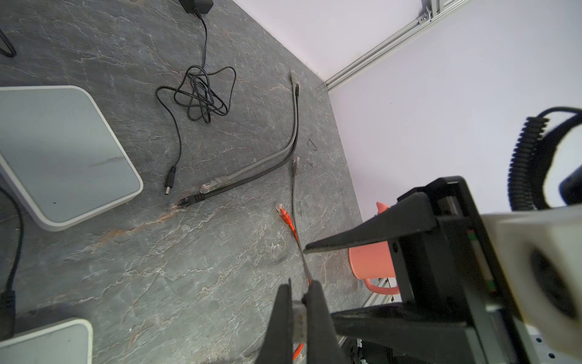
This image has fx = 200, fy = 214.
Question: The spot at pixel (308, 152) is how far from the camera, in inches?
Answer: Approximately 21.2 inches.

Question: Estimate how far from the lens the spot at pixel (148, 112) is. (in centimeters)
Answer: Approximately 24.7 centimeters.

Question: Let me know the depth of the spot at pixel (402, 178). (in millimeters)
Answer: Approximately 716 millimeters.

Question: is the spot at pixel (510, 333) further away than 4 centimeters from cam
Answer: Yes.

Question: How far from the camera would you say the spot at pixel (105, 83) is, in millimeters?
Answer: Approximately 221 millimeters.

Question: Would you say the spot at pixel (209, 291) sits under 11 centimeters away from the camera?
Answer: No.

